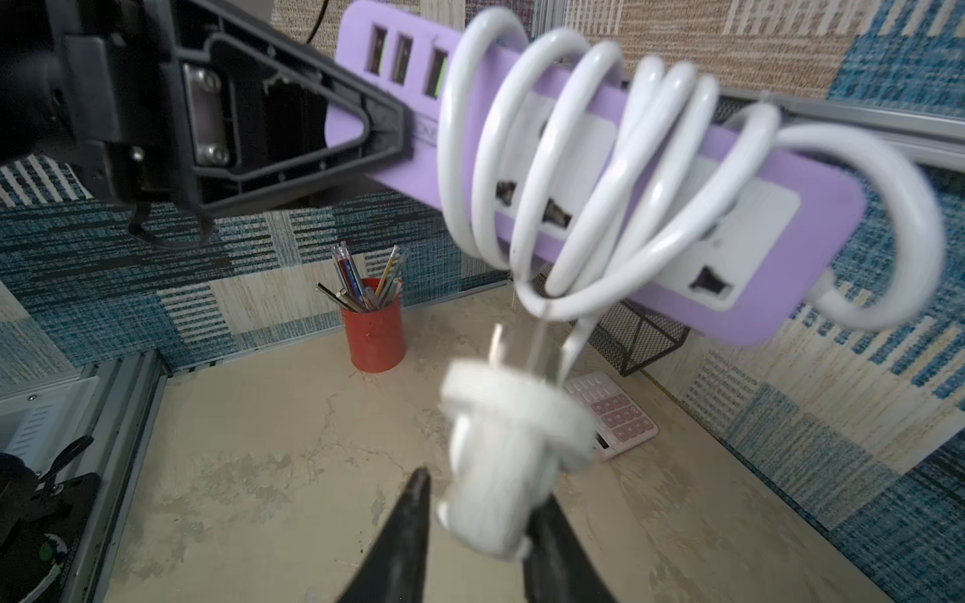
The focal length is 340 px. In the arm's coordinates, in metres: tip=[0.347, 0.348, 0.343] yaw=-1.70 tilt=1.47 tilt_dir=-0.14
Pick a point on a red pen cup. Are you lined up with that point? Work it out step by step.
Red pen cup: pixel (373, 331)
Going straight down, the gripper lands: below the picture
Error right in the picture ≈ -0.150 m
Error up in the picture ≈ 0.356 m
Picture right, in the arm's axes = (cos(yaw), sin(yaw)) = (cos(-1.70), sin(-1.70)) = (-0.129, -0.992)
Picture up, in the arm's axes = (-sin(yaw), cos(yaw)) = (0.992, -0.129)
Move = error right * picture right + error up * picture up = -0.150 * (-0.129, -0.992) + 0.356 * (0.992, -0.129) = (0.373, 0.103) m
New position = tip + move = (0.347, 0.348) + (0.373, 0.103) = (0.720, 0.451) m
Distance to move = sqrt(0.373^2 + 0.103^2) = 0.387 m
Lined up (within 0.02 m)? 0.387 >= 0.02, so no
